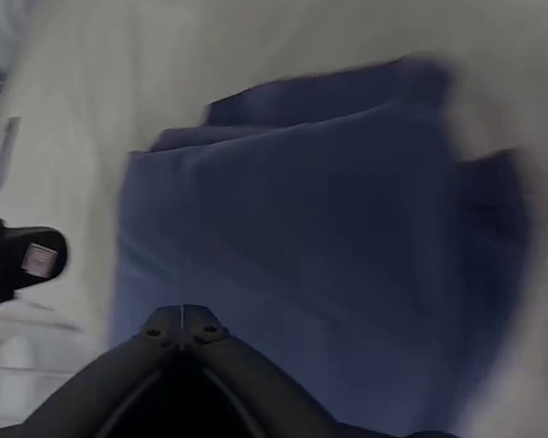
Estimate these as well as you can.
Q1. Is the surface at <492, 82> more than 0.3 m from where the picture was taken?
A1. No

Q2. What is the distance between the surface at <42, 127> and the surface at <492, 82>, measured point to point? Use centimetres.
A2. Approximately 59.5 cm

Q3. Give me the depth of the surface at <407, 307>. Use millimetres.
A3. Approximately 154 mm

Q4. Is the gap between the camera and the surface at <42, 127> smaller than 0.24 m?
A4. No

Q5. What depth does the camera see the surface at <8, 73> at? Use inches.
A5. Approximately 32.0 in

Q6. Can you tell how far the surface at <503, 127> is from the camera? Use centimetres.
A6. Approximately 15.2 cm

